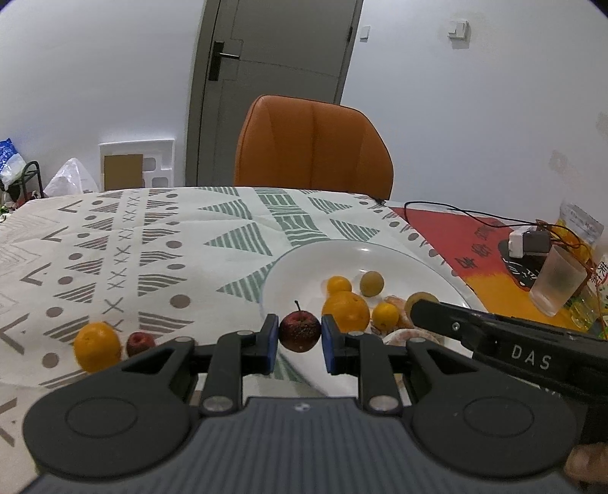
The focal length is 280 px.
(1) Work out whether the point at (141, 168) or the point at (208, 199) is the more distant one.
Solution: The point at (141, 168)
(2) For this image, is the point at (244, 152) less than 1.2 metres away from the camera? (Y/N)
Solution: Y
(3) Measure the straight-line distance from the point at (292, 30) to the point at (208, 199).
Solution: Around 1.42 metres
(4) What's the depth of the point at (148, 120) in this frame?
Solution: Around 1.26 metres
(5) What's the depth of the point at (455, 384) in this frame?
Solution: Around 0.06 metres
(6) How far is the point at (157, 146) from where the picture was taken?
Solution: Around 1.34 metres
(7) Estimate how far from the lens the point at (292, 30) is.
Solution: Around 1.22 metres
